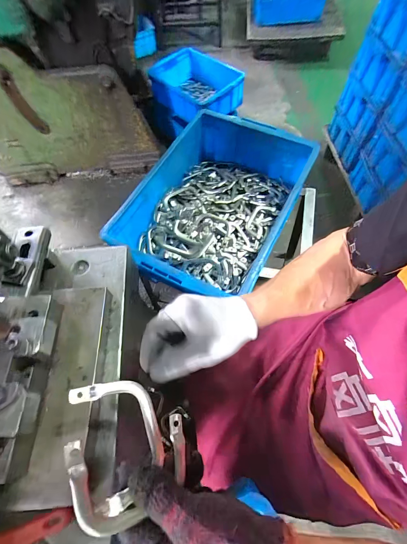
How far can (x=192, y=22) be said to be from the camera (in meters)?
1.960

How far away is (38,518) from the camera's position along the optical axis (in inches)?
11.83

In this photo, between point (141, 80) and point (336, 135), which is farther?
point (141, 80)

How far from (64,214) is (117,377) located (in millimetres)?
1543

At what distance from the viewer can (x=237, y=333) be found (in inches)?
11.04

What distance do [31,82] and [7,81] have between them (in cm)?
9.6

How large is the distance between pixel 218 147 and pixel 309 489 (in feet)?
2.662

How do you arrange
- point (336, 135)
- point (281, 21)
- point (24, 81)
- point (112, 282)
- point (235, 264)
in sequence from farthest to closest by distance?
1. point (281, 21)
2. point (336, 135)
3. point (24, 81)
4. point (235, 264)
5. point (112, 282)

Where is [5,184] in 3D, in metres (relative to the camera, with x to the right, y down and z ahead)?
(-1.233, -0.540, 1.677)

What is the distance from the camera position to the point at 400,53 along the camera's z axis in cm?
89.9

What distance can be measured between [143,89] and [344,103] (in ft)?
3.926

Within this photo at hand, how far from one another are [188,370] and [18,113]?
163.8 cm

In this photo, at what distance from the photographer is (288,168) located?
0.758m

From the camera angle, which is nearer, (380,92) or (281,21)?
(380,92)

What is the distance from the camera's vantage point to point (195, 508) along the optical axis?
22.2 centimetres

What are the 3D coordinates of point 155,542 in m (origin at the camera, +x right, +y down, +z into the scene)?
(-0.039, 0.219, 0.219)

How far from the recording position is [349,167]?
129.9 cm

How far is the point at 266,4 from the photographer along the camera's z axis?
146.9 cm

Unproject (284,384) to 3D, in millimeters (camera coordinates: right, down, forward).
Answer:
(148, 206, 494)

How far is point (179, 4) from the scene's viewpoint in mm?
1896

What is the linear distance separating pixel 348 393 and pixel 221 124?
68.1cm

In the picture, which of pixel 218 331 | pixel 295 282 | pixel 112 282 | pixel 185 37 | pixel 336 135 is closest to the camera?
pixel 218 331

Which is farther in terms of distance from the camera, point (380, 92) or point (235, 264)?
point (380, 92)
